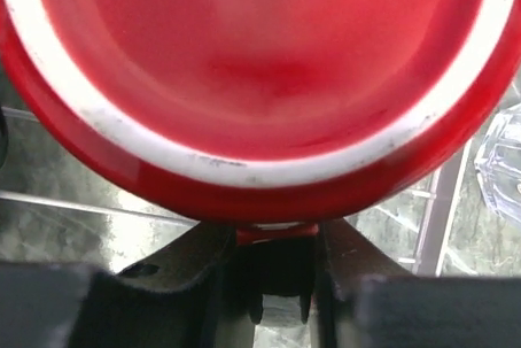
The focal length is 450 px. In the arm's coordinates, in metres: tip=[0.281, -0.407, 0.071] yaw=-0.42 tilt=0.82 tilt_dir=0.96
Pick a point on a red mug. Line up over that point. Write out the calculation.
Red mug: at (262, 41)
Going straight down, the gripper lands at: (287, 190)
Error right in the image ≈ -0.014 m
Error up in the image ≈ 0.040 m
Image right, in the arm's axes = (cos(yaw), sin(yaw)) = (cos(-0.42), sin(-0.42)) = (0.913, -0.408)
Image up, in the arm's axes = (-sin(yaw), cos(yaw)) = (0.408, 0.913)
Move = error right · image right + error up · image up = -0.014 · (0.913, -0.408) + 0.040 · (0.408, 0.913) = (0.004, 0.042) m
New position = tip + move = (0.281, -0.407) + (0.004, 0.042) = (0.285, -0.365) m
Length of the move = √(0.004² + 0.042²) = 0.042 m
Lined up already (within 0.02 m)? 0.042 ≥ 0.02, so no
